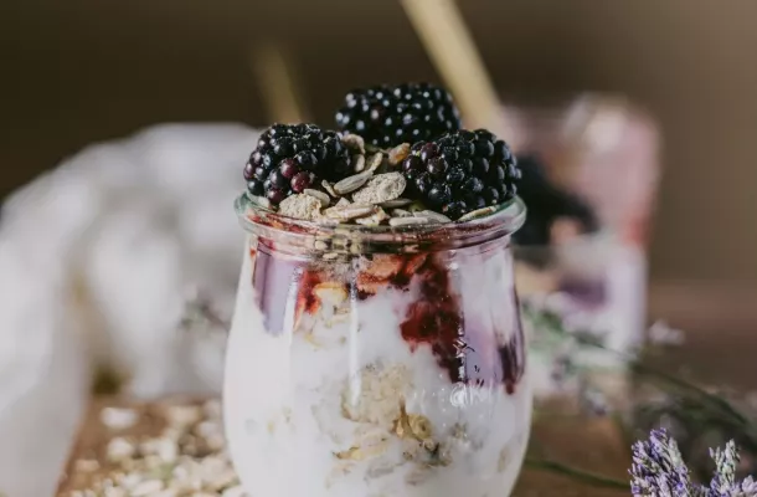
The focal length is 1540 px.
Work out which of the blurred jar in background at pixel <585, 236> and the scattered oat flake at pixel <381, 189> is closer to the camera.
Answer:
The scattered oat flake
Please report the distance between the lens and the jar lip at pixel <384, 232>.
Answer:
Approx. 31.7 cm
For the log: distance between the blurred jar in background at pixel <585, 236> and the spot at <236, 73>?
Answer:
Approx. 25.6 cm
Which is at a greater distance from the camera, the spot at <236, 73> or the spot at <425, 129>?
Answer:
The spot at <236, 73>
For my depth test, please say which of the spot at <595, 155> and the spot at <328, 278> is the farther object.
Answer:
The spot at <595, 155>
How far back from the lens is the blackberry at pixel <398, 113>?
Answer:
Approx. 34.5 cm
